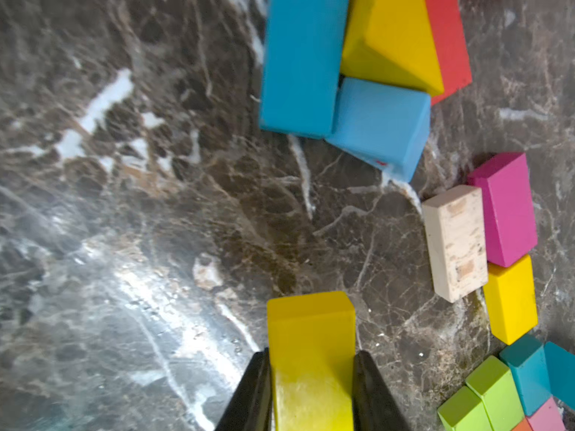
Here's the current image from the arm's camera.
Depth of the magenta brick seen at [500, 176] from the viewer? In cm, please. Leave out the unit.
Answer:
13.9
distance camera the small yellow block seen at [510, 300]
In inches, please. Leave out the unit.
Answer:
6.6
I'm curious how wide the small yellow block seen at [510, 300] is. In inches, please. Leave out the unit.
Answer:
1.3
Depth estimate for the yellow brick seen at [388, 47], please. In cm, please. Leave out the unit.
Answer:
9.0
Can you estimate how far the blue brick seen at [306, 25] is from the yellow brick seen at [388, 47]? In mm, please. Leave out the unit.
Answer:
31
